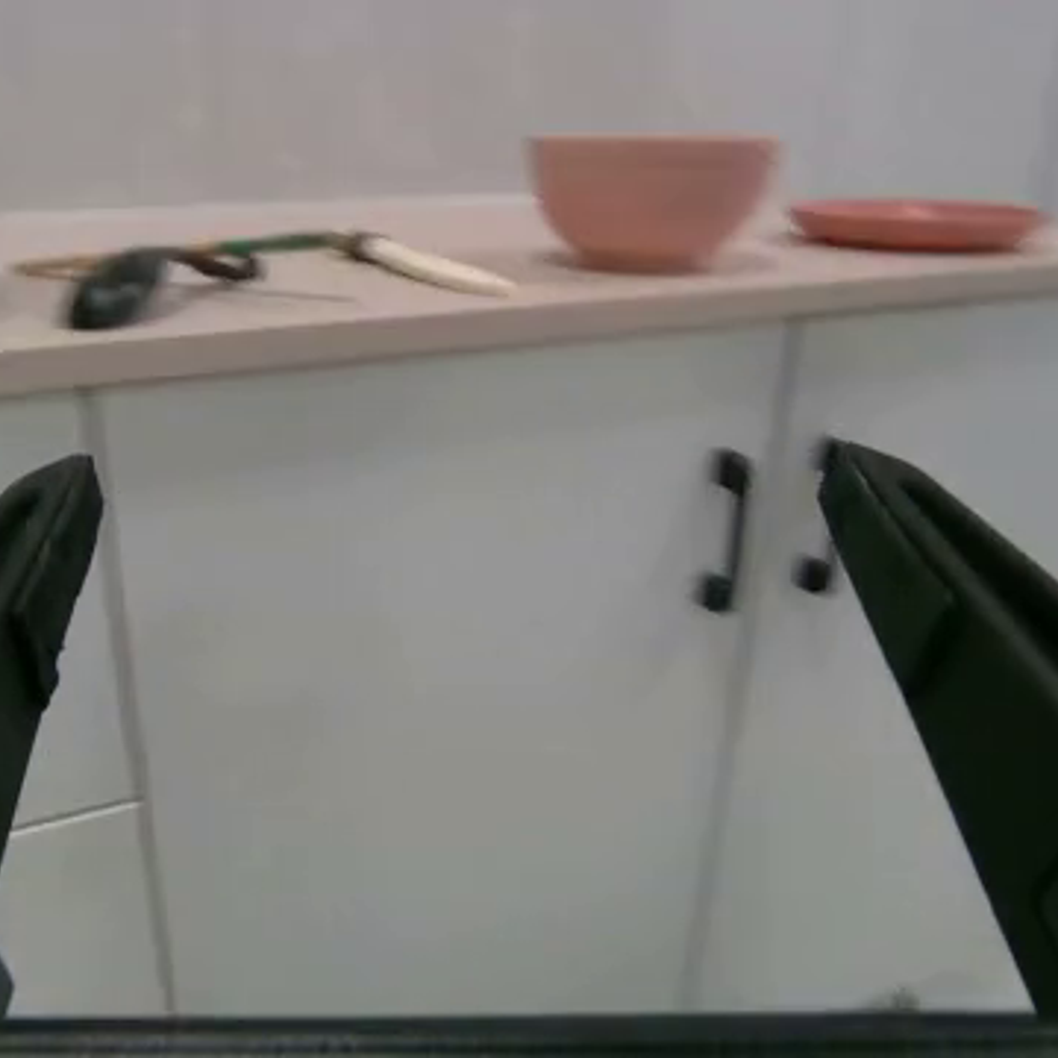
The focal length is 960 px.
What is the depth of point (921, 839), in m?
0.82
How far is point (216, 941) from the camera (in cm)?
55.0
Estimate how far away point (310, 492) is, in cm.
47.5
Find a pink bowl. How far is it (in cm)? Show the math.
Position in the image: (648, 195)
Edges: (542, 204), (756, 204)
Apparent size = 756 - 542 = 214 px
Actual size ≈ 12.5 cm
Depth = focal length × actual size / apparent size = 960 × 12.5 / 214 = 56.1 cm
